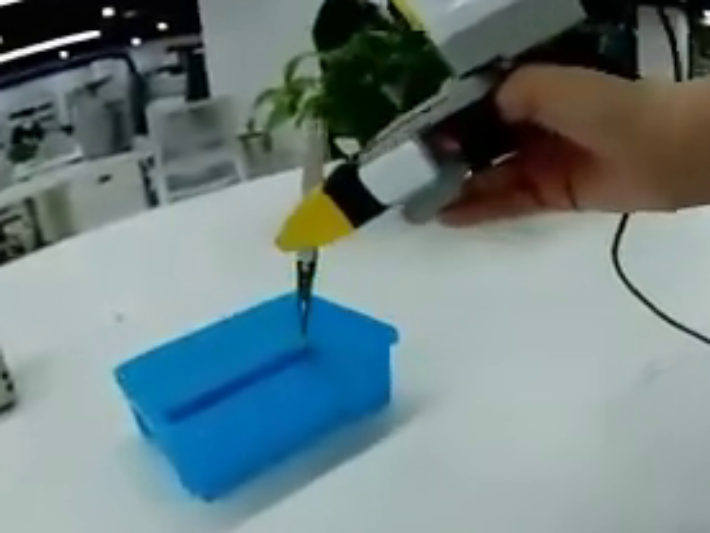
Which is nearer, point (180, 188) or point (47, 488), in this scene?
point (47, 488)

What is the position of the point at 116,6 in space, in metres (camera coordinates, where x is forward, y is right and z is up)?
(4.515, -2.209, 2.698)

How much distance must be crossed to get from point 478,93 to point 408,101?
0.498 meters

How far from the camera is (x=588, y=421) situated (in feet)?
1.097

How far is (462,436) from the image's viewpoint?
0.330 m

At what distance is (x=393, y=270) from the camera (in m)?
0.616

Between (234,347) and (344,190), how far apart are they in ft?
0.677

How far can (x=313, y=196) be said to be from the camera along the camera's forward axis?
0.255 metres

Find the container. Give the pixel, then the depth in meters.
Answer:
(260,385), 0.402 meters

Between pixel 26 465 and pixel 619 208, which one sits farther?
pixel 26 465

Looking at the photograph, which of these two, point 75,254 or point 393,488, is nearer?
point 393,488

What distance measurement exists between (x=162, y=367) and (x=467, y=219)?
0.239m

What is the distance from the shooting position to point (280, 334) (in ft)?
1.425

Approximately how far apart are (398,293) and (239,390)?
0.217 meters

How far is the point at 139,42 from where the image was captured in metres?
4.756

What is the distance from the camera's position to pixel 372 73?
70.2 centimetres

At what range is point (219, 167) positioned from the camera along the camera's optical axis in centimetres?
293.6

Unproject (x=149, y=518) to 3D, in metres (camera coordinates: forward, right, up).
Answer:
(0.278, -0.123, -0.144)
